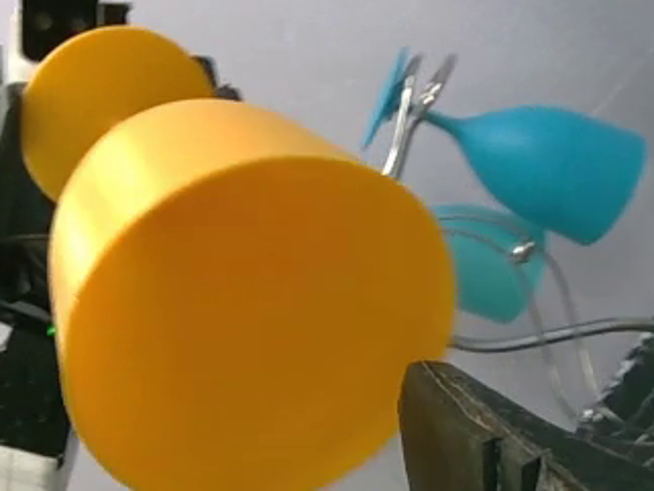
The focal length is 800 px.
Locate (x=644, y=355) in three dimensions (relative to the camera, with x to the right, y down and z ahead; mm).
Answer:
(278, 98, 741)

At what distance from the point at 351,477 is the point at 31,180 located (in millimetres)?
605

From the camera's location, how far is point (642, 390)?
2.362 feet

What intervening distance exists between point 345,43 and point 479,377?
1.124ft

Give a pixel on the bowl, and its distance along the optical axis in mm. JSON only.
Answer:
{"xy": [247, 306], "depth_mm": 157}

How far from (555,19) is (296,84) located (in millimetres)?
228

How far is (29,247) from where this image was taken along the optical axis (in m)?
0.41

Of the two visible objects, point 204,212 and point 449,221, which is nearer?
point 204,212

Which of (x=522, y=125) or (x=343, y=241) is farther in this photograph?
(x=522, y=125)

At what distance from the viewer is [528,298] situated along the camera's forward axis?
0.60 meters

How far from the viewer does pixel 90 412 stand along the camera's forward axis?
159mm

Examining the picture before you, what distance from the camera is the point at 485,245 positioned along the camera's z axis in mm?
586

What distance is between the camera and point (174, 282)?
15.3 centimetres

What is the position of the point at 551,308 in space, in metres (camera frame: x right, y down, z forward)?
(0.210, 0.061, 0.788)

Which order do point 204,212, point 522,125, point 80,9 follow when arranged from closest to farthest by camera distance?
point 204,212
point 80,9
point 522,125

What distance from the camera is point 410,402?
14.3 cm

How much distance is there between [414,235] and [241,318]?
38 millimetres

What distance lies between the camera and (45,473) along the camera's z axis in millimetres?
430
